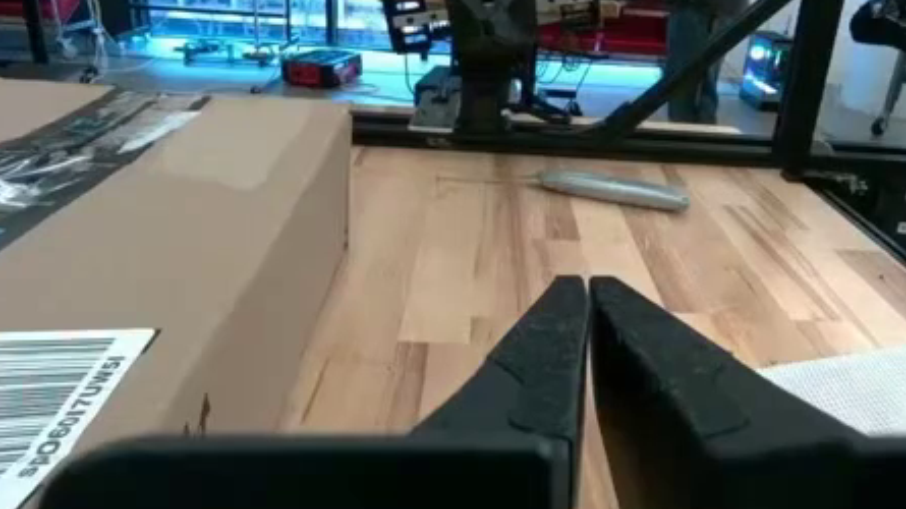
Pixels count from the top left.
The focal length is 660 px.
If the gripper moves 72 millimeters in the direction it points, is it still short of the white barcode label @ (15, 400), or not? No.
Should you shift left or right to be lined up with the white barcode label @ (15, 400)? Left.
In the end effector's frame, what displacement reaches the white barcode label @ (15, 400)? Left 147 millimeters, down 54 millimeters, forward 47 millimeters.
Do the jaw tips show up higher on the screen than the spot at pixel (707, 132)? No.
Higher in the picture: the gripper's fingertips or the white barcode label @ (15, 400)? The gripper's fingertips.
